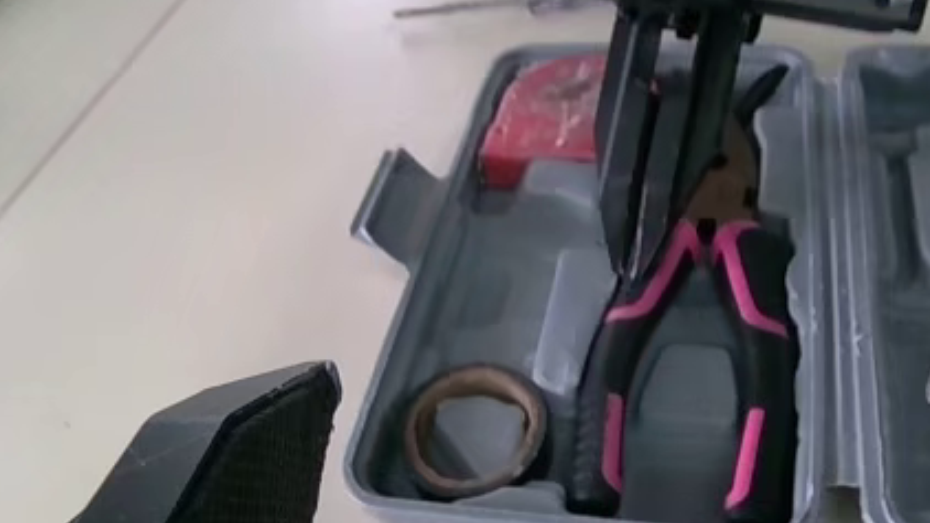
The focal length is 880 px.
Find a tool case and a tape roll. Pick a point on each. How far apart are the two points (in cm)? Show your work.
Tool case: pixel (904, 164), depth ≈ 27.9 cm
Tape roll: pixel (474, 380), depth ≈ 24.3 cm
Difference in the image plane ≈ 15.0 cm
Depth difference = 27.9 - 24.3 = 3.6 cm
Straight-line distance = √(difference in the image plane² + depth difference²) = √(15.0² + 3.6²) = 15.4 cm
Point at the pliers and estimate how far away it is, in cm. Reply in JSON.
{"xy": [719, 235], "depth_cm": 26.0}
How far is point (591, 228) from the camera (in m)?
0.283
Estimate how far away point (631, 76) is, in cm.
24.6
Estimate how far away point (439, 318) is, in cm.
26.2
